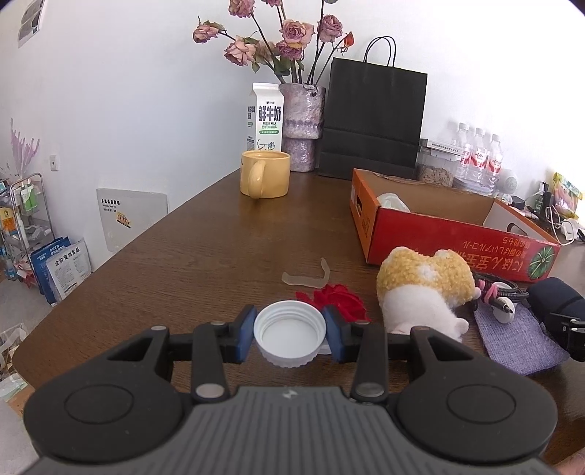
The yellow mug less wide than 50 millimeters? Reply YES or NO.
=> NO.
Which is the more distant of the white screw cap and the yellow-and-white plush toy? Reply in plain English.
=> The yellow-and-white plush toy is more distant.
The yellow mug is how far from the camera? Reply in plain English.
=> Somewhere near 482 millimeters.
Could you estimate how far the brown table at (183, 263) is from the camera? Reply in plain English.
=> 292 millimeters from the camera.
